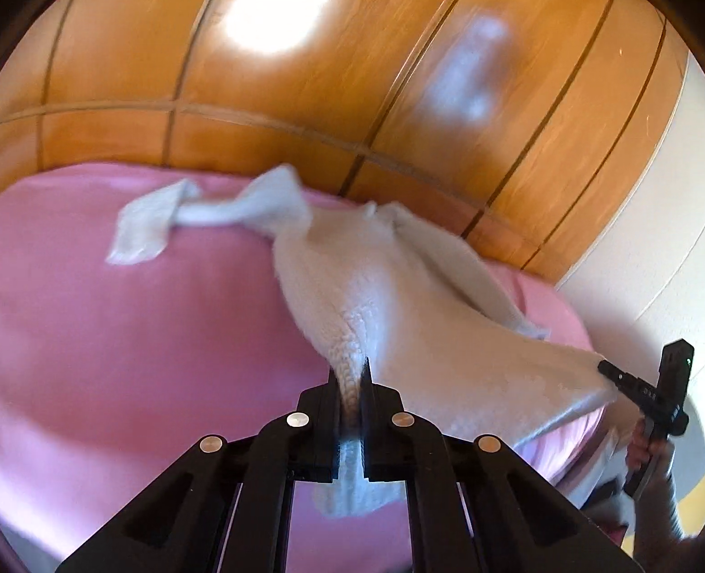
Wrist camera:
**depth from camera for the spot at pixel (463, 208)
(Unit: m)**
About 0.714 m

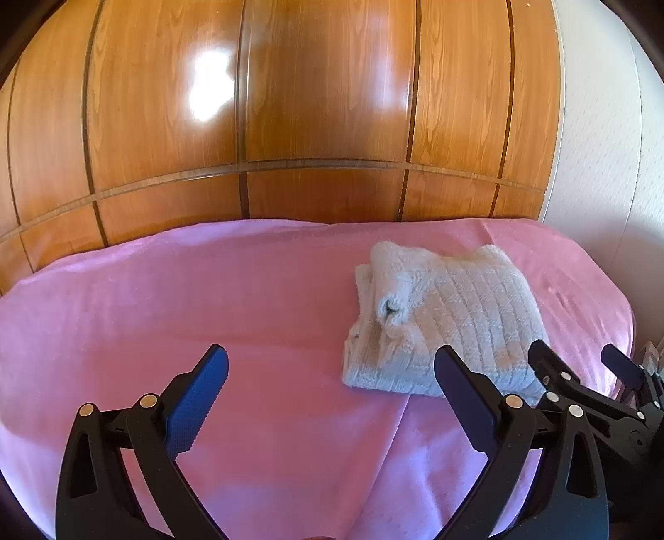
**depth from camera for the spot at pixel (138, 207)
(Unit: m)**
About 0.458 m

